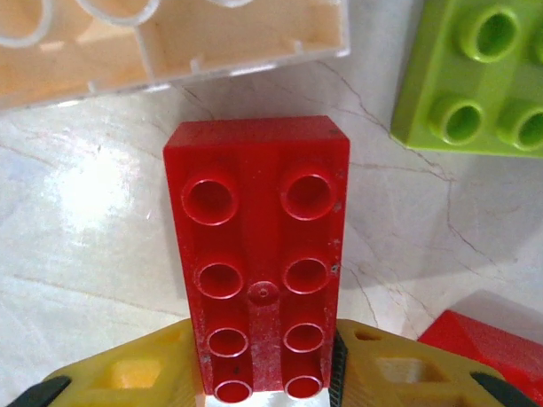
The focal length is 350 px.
Operator: How far apart are pixel (54,142) and the green brick at pixel (480,74) in real space, point to point?
Robot: Roughly 92 mm.
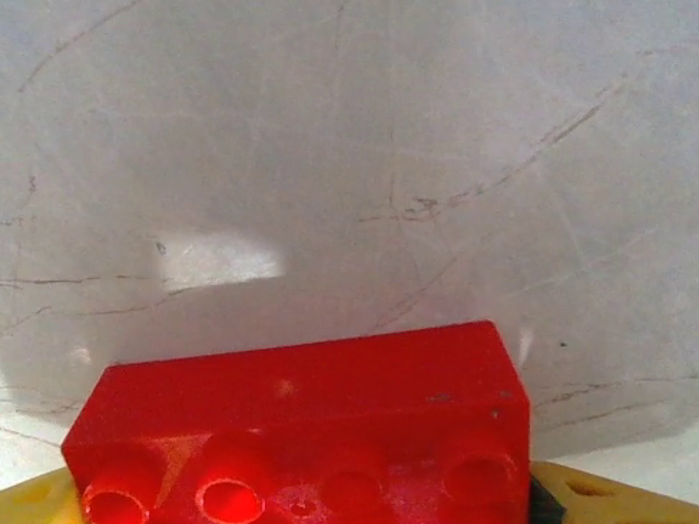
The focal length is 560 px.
Operator: How far apart are pixel (68,521) and the red lego at pixel (302,468) in real space, point to point?
Robot: Roughly 33 mm.
